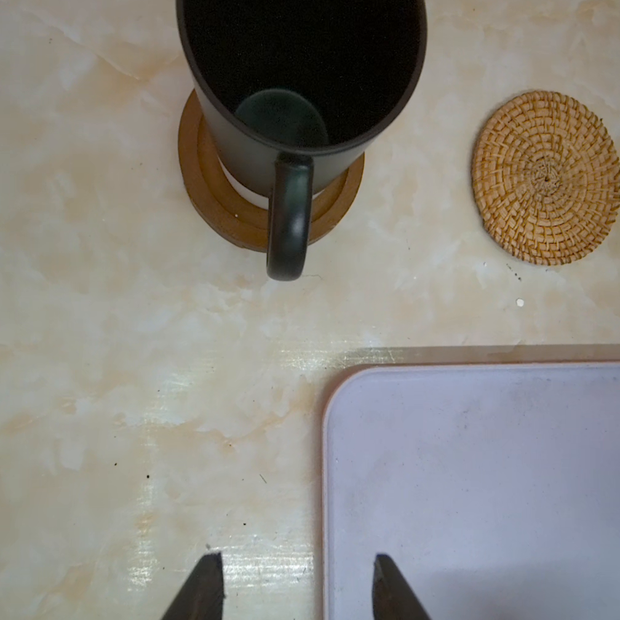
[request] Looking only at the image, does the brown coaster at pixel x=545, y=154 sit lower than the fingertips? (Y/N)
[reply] N.
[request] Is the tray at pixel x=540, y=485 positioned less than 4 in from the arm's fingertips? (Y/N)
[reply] N.
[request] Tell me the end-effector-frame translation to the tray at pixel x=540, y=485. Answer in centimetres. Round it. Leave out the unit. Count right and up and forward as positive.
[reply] [16, -12, 14]
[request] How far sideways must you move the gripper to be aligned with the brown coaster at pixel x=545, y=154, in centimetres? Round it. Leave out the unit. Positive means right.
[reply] 17
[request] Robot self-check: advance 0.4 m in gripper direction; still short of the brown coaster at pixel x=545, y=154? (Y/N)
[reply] N.
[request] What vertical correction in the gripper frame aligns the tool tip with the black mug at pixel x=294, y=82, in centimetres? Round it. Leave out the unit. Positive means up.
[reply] 10
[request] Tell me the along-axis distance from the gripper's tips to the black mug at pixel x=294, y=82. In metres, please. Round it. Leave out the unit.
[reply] 0.20
